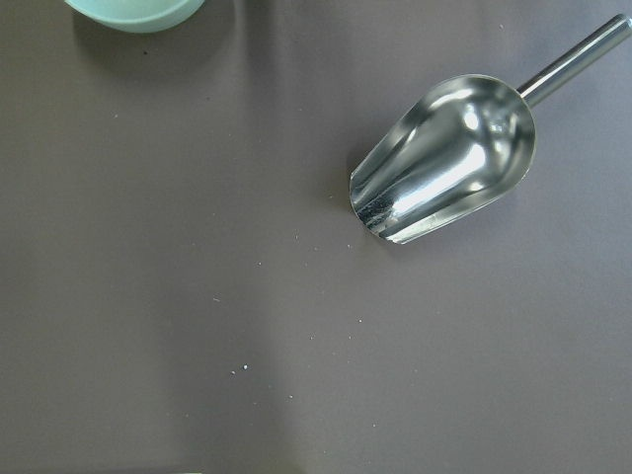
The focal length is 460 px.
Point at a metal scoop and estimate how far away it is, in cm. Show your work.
Location: (444, 162)
Endpoints: (453, 78), (532, 157)
Size in pixels = sqrt((532 - 453)**2 + (157 - 78)**2) = 112 px
Real size ~ 8.7 cm
Depth = focal length * real size / size in pixels = 460 * 8.7 / 112 = 35.7 cm
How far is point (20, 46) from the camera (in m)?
0.384
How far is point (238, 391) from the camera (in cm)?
37.9
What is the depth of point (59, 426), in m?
0.377
